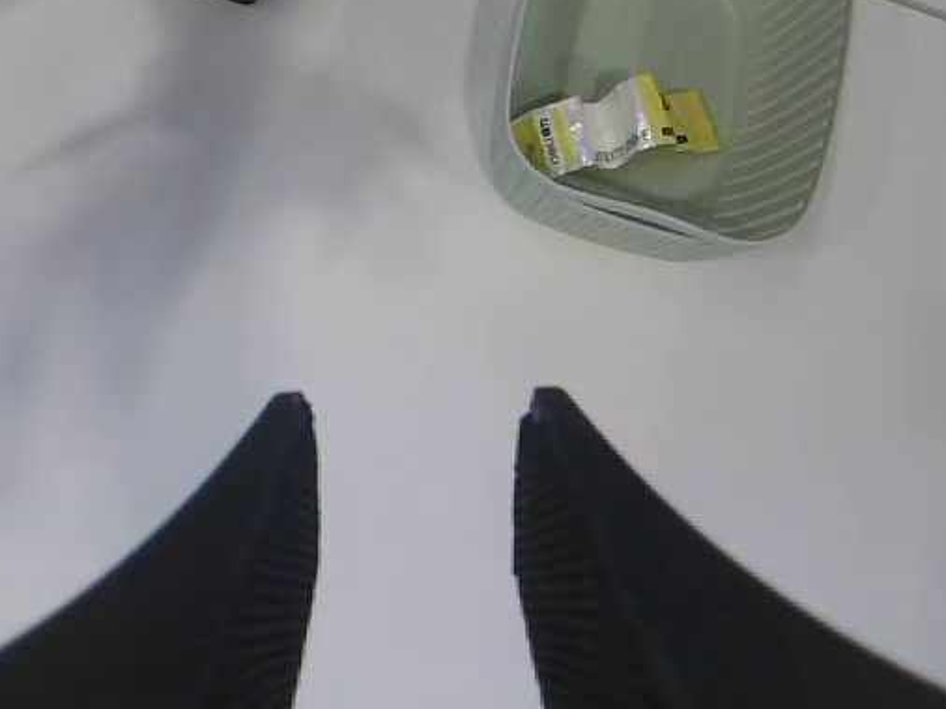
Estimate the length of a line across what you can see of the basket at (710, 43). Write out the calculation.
True size ≈ 17.2 cm
Edge pixels: (525, 0), (841, 75)
Size in pixels = sqrt((841 - 525)^2 + (75 - 0)^2) = 325 px
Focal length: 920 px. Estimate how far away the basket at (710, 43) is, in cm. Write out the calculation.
Distance from the camera = focal length * true size / size in pixels = 920 * 17.2 / 325 = 48.7 cm
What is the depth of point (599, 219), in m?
0.432
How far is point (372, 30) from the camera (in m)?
0.514
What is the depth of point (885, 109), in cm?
53.7
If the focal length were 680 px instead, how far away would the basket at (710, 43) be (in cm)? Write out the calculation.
Distance from the camera = focal length * true size / size in pixels = 680 * 17.2 / 325 = 36.0 cm
